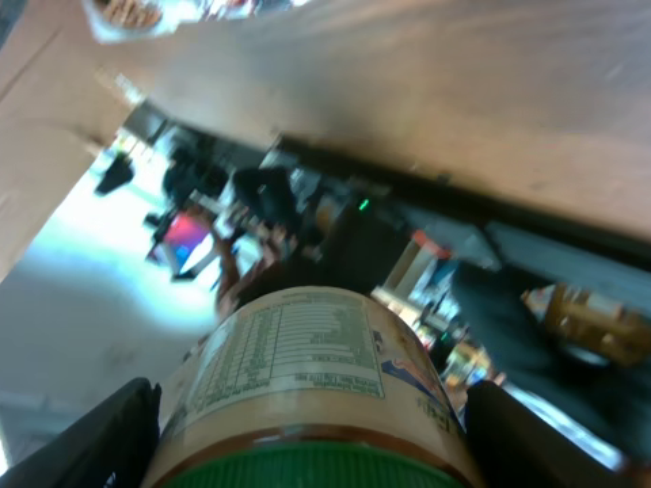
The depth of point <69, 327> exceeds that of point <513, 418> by one hundred eighty-eight inches.
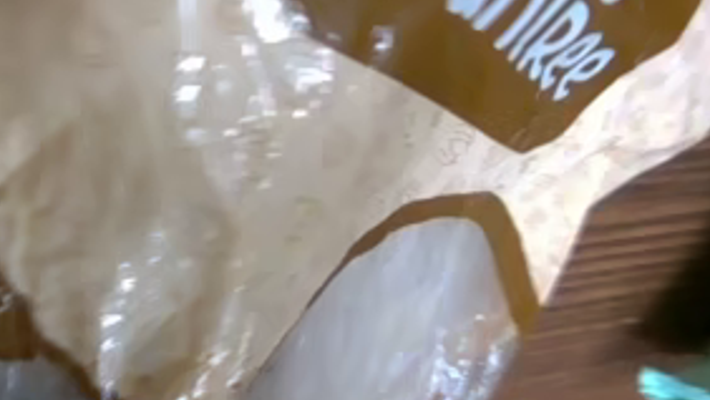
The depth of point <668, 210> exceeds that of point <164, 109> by four inches.
